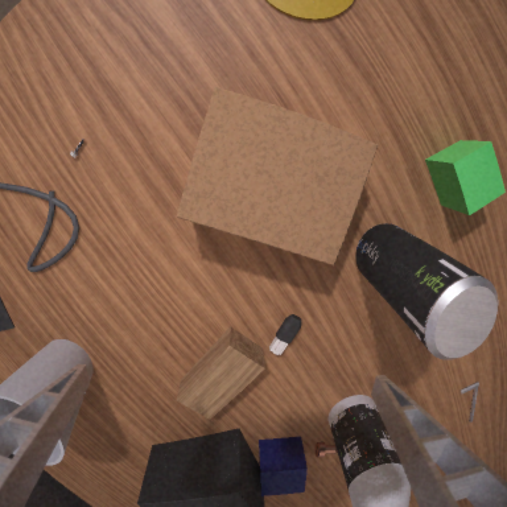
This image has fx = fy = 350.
**Question:** Along the gripper's pointing direction, would the block @ [221, 374] lie beyond a 90 millimetres advance?
**Answer:** yes

**Question:** How much approach distance remains between the fingertips and the box @ [275, 176] (mm)? No need to be exact. Say it as you would aloud.
**Answer:** one hundred sixteen millimetres

**Question:** Which horizontal and vertical shift centers the end effector on the can (mm)? No need to be exact. Say it as you would aloud.
**Answer:** right one hundred seven millimetres, up fourteen millimetres

**Question:** In the image from the wrist camera, what shift lines the gripper up on the bottle (mm)? No need to be exact. Say it as you would aloud.
**Answer:** right one hundred twenty-one millimetres, down one hundred sixty-three millimetres

